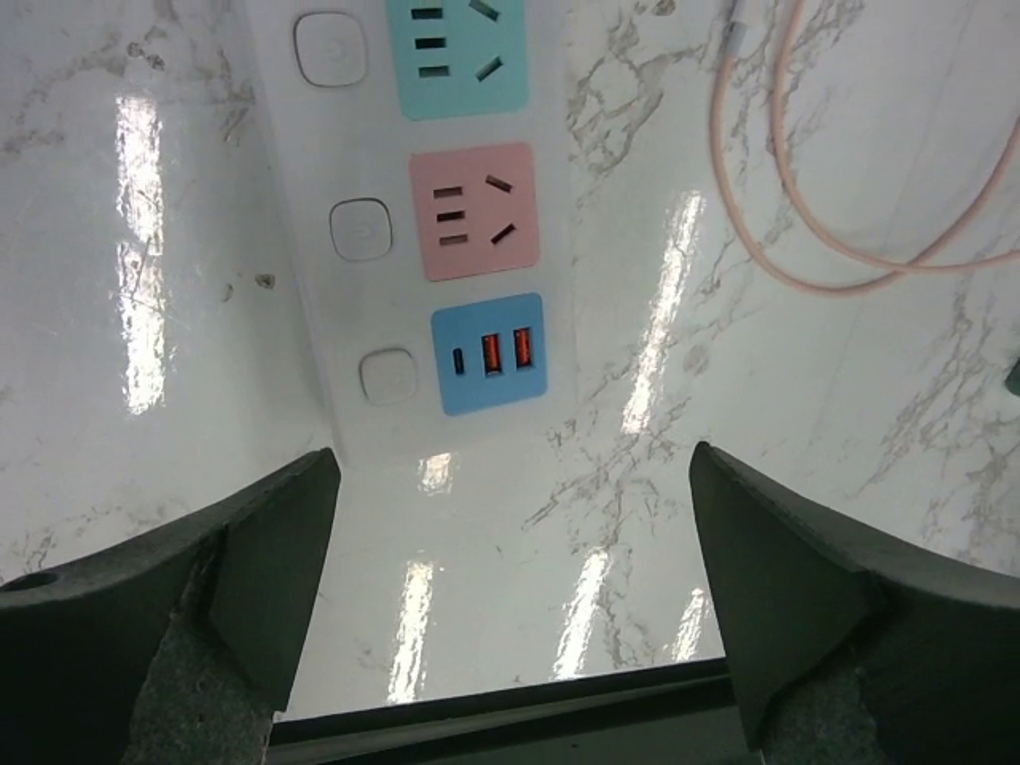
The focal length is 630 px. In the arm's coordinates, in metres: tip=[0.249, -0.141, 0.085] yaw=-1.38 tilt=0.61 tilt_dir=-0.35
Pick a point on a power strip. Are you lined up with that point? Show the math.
Power strip: at (408, 155)
Spot straight below the gripper: (462, 396)
Offset right in the image ≈ -0.012 m
Offset up in the image ≈ 0.069 m
Image right, in the arm's axes = (cos(yaw), sin(yaw)) = (cos(-1.38), sin(-1.38)) = (0.190, -0.982)
Image up, in the arm's axes = (-sin(yaw), cos(yaw)) = (0.982, 0.190)
Move = offset right × image right + offset up × image up = -0.012 × (0.190, -0.982) + 0.069 × (0.982, 0.190) = (0.065, 0.025) m
New position = tip + move = (0.249, -0.141) + (0.065, 0.025) = (0.314, -0.116) m
Distance to move = √(0.065² + 0.025²) = 0.070 m
Lined up (within 0.02 m)? 0.070 ≥ 0.02, so no
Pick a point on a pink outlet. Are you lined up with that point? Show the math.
Pink outlet: at (475, 206)
Spot straight below the gripper: (462, 396)
Offset right in the image ≈ 0.006 m
Offset up in the image ≈ 0.055 m
Image right, in the arm's axes = (cos(yaw), sin(yaw)) = (cos(-1.38), sin(-1.38)) = (0.190, -0.982)
Image up, in the arm's axes = (-sin(yaw), cos(yaw)) = (0.982, 0.190)
Move = offset right × image right + offset up × image up = 0.006 × (0.190, -0.982) + 0.055 × (0.982, 0.190) = (0.055, 0.005) m
New position = tip + move = (0.249, -0.141) + (0.055, 0.005) = (0.304, -0.136) m
Distance to move = √(0.055² + 0.005²) = 0.055 m
Lined up (within 0.02 m)? 0.055 ≥ 0.02, so no
